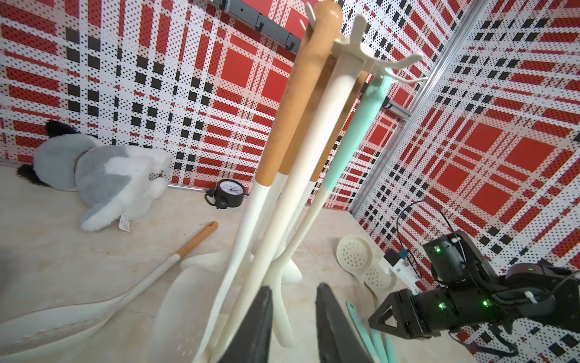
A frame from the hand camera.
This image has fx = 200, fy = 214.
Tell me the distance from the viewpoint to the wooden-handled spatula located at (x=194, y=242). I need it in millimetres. Close to 437 mm.
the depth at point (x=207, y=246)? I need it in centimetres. Estimated at 46.0 cm.
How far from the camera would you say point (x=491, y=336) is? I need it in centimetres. About 55.8 cm from the camera.
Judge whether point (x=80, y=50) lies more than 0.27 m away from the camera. yes
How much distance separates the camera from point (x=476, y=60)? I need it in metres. Depth: 0.681 m.
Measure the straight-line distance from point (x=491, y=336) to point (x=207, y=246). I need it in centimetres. 78.7 cm
